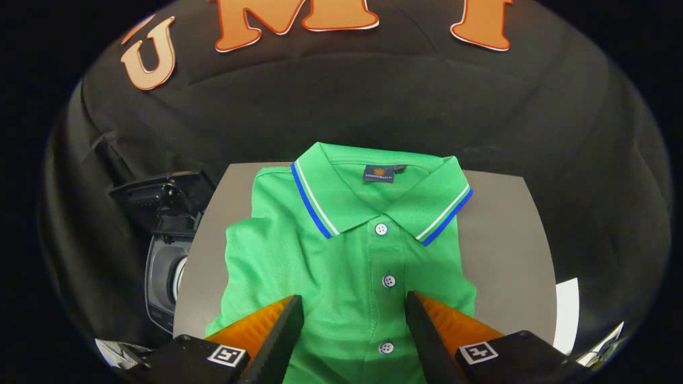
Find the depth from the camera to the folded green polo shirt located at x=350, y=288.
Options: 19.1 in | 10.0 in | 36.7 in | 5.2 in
5.2 in
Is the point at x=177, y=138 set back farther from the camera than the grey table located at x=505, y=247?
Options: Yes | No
Yes
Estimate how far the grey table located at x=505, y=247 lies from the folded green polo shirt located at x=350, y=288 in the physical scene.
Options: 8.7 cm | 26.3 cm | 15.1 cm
15.1 cm
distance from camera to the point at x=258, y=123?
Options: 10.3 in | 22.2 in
22.2 in
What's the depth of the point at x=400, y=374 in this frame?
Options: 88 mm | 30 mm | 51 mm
88 mm
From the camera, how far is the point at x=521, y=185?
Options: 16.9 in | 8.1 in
8.1 in
